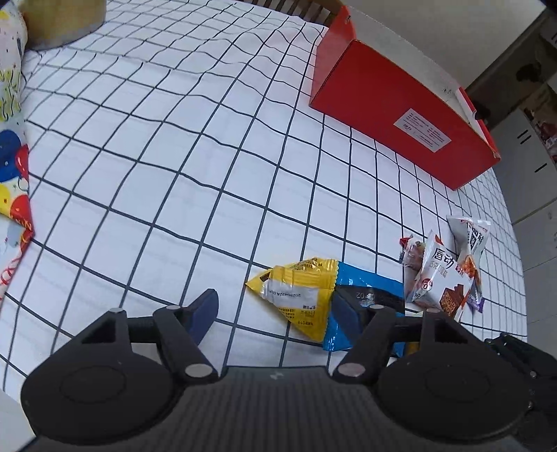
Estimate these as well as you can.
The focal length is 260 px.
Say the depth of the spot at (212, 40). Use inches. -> 11.2 inches.
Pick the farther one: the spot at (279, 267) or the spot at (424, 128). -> The spot at (424, 128) lies farther out.
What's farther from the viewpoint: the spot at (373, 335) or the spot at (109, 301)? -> The spot at (109, 301), by depth.
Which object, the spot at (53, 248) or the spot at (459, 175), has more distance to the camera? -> the spot at (459, 175)
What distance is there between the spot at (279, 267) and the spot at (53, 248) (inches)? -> Close to 6.4 inches.
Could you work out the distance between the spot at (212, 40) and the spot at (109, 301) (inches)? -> The distance is about 13.6 inches.
